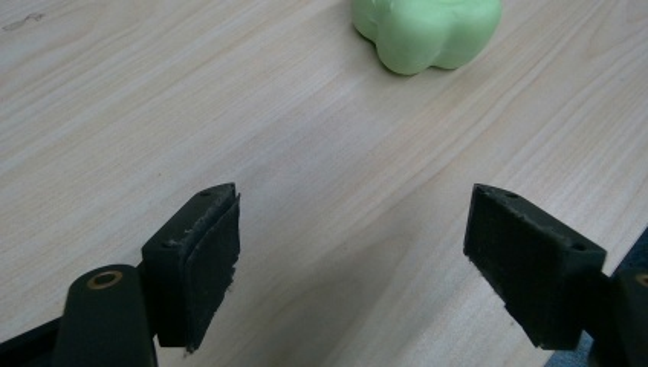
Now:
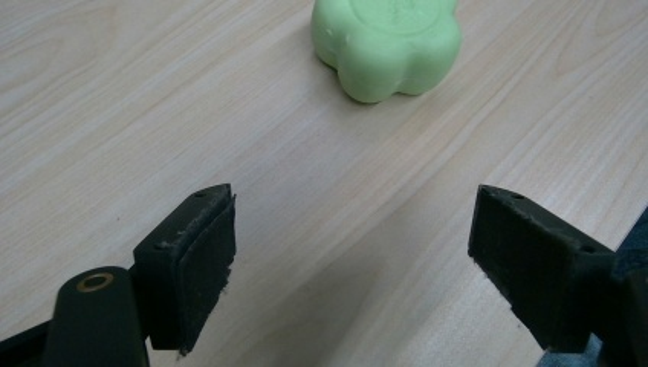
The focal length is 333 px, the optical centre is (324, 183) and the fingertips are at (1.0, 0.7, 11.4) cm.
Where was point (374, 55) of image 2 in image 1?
[418, 22]
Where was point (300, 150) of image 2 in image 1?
[336, 118]
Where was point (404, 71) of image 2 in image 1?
[444, 41]
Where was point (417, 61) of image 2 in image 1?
[458, 31]
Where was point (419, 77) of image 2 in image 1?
[457, 48]
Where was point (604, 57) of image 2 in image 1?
[634, 41]
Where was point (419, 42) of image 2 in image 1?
[462, 11]
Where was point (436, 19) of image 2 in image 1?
out of view
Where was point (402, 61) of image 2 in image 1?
[444, 30]
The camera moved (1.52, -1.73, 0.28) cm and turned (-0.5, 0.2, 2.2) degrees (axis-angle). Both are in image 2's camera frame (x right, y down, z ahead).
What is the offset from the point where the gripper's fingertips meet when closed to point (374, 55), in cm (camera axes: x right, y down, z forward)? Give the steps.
Same point in image 1: (418, 22)
Lens distortion: small
With the camera's turn undone = (418, 22) rotated by (0.5, -0.2, -2.2) degrees = (411, 15)
Disparity in y = 15 − 55 = -40 px
Pixels from centre = 15 − 183 = -168 px
Depth = (focal length × move down − pixels from centre × move ahead) / disparity = (333 × (-1.73) − (-168) × 0.28) / (-40) = (-576.09 − (-47.04)) / (-40) = -529.05 / (-40) = 13.2 cm
Right of the camera = (x − centre x) × depth / focal length = (374 − 324) × 13.2 / 333 = 2.0 cm
Down from the camera = (y − centre y) × depth / focal length = (55 − 183) × 13.2 / 333 = -5.1 cm
Offset = (right, down, depth) − fingertips = (2.0, -5.1, 13.2) − (1.0, 0.7, 11.4) = (1.0, -5.8, 1.8) cm
Is that point where the fingertips would close? no
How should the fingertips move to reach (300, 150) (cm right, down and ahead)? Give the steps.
Same point in image 1: (336, 118)
Lens distortion: small
With the camera's turn undone = (336, 118) rotated by (0.5, -0.2, -2.2) degrees = (332, 115)
Disparity in y = 115 − 150 = -35 px
Pixels from centre = 115 − 183 = -68 px
Depth = (focal length × move down − pixels from centre × move ahead) / disparity = (333 × (-1.73) − (-68) × 0.28) / (-35) = (-576.09 − (-19.04)) / (-35) = -557.05 / (-35) = 15.9 cm
Right of the camera = (x − centre x) × depth / focal length = (300 − 324) × 15.9 / 333 = -1.1 cm
Down from the camera = (y − centre y) × depth / focal length = (150 − 183) × 15.9 / 333 = -1.6 cm
Offset = (right, down, depth) − fingertips = (-1.1, -1.6, 15.9) − (1.0, 0.7, 11.4) = (-2.1, -2.3, 4.5) cm
Is that point where the fingertips would close? no
